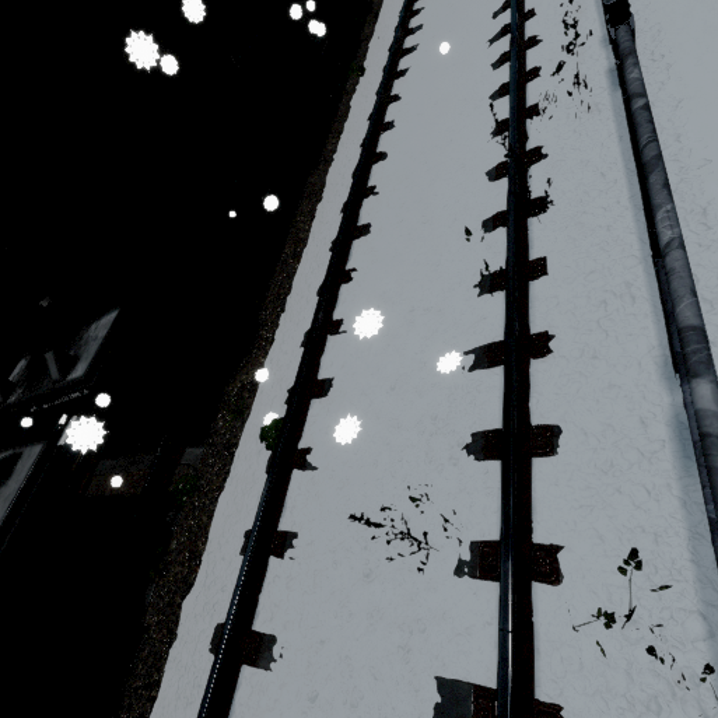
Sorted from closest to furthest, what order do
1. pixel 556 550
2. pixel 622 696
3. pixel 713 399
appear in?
pixel 713 399 → pixel 622 696 → pixel 556 550

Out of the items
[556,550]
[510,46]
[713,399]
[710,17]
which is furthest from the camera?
[510,46]

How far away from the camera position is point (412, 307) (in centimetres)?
438

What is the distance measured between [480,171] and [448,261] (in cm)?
126

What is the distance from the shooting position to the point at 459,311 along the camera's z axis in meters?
4.01

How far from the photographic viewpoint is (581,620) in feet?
7.39

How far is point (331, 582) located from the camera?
3188mm

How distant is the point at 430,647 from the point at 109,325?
166 inches

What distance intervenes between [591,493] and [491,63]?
586cm

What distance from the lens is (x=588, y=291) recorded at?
337 centimetres

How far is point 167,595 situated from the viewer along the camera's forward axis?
417cm

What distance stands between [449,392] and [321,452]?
4.15ft

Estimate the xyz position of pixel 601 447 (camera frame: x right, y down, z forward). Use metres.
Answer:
(1.44, 0.53, 2.71)

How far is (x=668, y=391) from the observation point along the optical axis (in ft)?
8.90

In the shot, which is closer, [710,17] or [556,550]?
[556,550]

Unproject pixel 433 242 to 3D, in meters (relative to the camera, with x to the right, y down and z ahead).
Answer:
(0.76, -1.19, 4.77)

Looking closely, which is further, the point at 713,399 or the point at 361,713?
the point at 361,713

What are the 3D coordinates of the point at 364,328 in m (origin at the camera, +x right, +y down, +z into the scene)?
(0.02, -0.14, 2.08)

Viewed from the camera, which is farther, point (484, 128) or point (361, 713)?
point (484, 128)

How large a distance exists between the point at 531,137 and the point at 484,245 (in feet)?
4.63

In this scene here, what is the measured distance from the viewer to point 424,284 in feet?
14.7

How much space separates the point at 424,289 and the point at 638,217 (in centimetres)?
177

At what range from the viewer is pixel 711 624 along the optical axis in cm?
204
